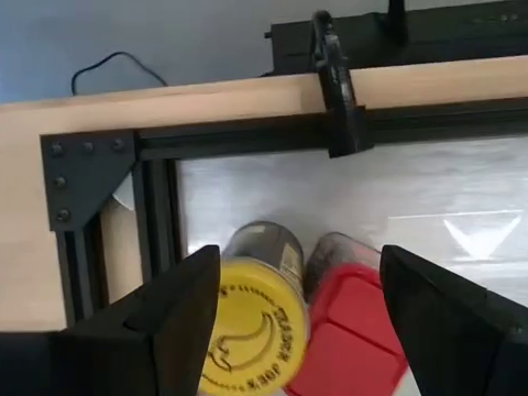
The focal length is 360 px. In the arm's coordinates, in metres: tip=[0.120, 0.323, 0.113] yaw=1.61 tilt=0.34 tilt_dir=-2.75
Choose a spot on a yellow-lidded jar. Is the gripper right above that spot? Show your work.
Yellow-lidded jar: at (250, 326)
Going straight down, the gripper lands at: (311, 224)
Offset right in the image ≈ -0.019 m
Offset up in the image ≈ -0.024 m
Image right, in the arm's axes = (cos(yaw), sin(yaw)) = (cos(1.61), sin(1.61)) = (-0.039, 0.999)
Image up, in the arm's axes = (-sin(yaw), cos(yaw)) = (-0.999, -0.039)
Move = offset right · image right + offset up · image up = -0.019 · (-0.039, 0.999) + (-0.024) · (-0.999, -0.039) = (0.025, -0.018) m
New position = tip + move = (0.120, 0.323) + (0.025, -0.018) = (0.145, 0.305) m
Distance to move = √(0.025² + (-0.018)²) = 0.031 m
Lined up (within 0.02 m)? 0.031 ≥ 0.02, so no
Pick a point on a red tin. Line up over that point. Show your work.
Red tin: at (356, 329)
Going straight down, the gripper lands at: (311, 224)
Offset right in the image ≈ 0.021 m
Offset up in the image ≈ -0.037 m
Image right, in the arm's axes = (cos(yaw), sin(yaw)) = (cos(1.61), sin(1.61)) = (-0.039, 0.999)
Image up, in the arm's axes = (-sin(yaw), cos(yaw)) = (-0.999, -0.039)
Move = offset right · image right + offset up · image up = 0.021 · (-0.039, 0.999) + (-0.037) · (-0.999, -0.039) = (0.036, 0.022) m
New position = tip + move = (0.120, 0.323) + (0.036, 0.022) = (0.156, 0.345) m
Distance to move = √(0.036² + 0.022²) = 0.042 m
Lined up before the move (within 0.02 m)? 0.042 ≥ 0.02, so no
